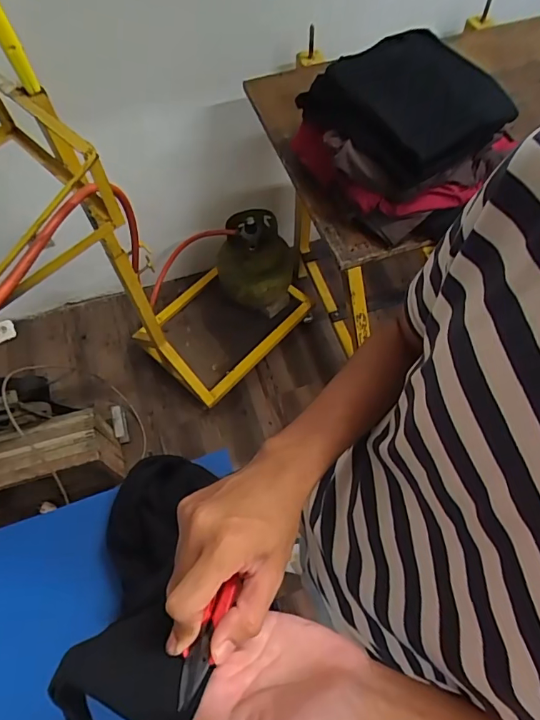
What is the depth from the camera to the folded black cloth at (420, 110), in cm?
84.9
